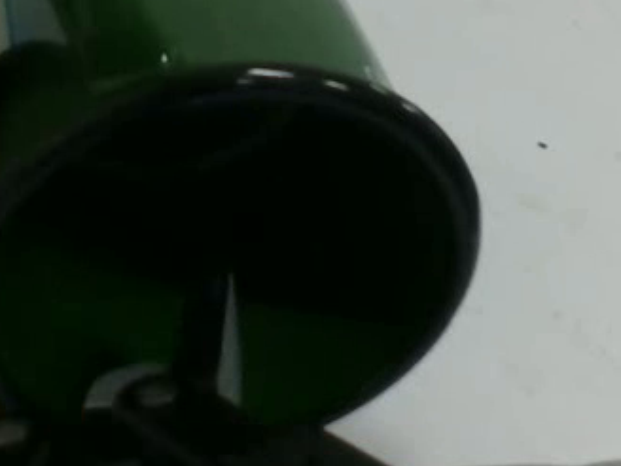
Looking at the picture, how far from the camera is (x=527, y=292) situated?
337 mm

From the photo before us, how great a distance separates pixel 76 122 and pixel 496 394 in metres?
0.169

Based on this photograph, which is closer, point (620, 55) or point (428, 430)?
point (428, 430)

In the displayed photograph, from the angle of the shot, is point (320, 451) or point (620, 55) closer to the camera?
point (320, 451)

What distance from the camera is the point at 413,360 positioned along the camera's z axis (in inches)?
8.89

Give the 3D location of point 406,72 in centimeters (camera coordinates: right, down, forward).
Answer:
(3.4, -5.6, 39.8)

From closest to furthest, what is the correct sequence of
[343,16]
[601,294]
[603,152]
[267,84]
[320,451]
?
[320,451], [267,84], [343,16], [601,294], [603,152]

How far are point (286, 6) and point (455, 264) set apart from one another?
56 millimetres

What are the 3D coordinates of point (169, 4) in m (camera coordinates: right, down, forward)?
(-0.023, -0.038, 0.186)

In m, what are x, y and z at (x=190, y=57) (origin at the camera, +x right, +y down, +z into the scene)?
(-0.019, -0.027, 0.175)

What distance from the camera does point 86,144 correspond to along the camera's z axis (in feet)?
0.561

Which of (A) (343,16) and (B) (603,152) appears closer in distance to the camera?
(A) (343,16)

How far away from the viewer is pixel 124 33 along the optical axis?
17.4cm

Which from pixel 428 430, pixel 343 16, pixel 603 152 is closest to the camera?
pixel 343 16

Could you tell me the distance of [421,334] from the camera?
0.726 ft

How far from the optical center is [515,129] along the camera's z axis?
391mm

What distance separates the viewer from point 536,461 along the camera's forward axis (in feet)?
0.967

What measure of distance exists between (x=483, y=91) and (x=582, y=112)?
1.44 inches

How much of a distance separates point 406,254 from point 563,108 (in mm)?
205

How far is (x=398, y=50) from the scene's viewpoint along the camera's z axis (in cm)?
40.6

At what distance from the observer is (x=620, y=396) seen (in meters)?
0.318

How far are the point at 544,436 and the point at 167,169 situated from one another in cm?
12.5
